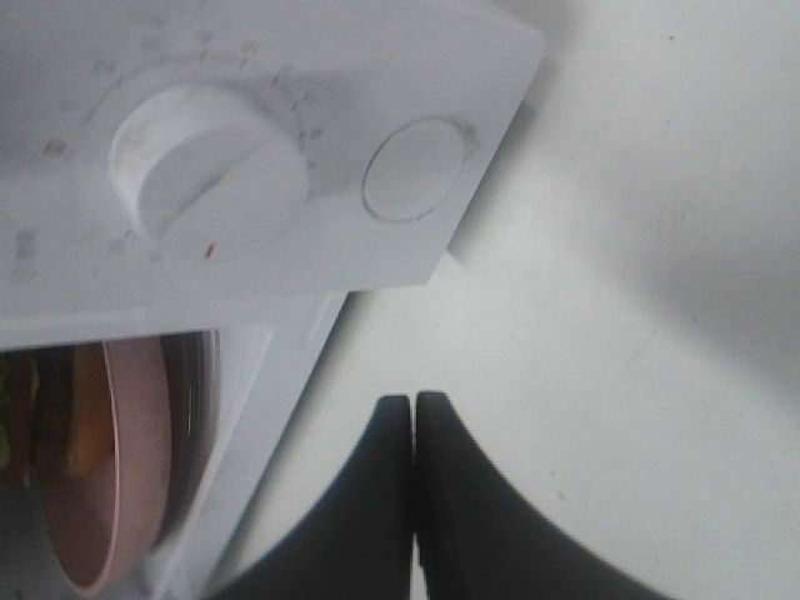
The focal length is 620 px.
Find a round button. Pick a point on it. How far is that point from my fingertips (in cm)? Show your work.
Where the fingertips would meet: at (401, 439), depth ≈ 12.0 cm
Round button: at (418, 169), depth ≈ 17.2 cm
Forward = object depth - fingertip depth = 17.2 - 12.0 = 5.2 cm
Right of the fingertips ≈ 0.5 cm
Down from the fingertips ≈ -6.1 cm
Total distance = sqrt(forward^2 + right^2 + down^2) = sqrt(5.2^2 + 0.5^2 + (-6.1)^2) = 8.0 cm
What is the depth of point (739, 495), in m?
0.157
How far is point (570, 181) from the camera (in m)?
0.192
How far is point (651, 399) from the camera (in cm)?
17.4
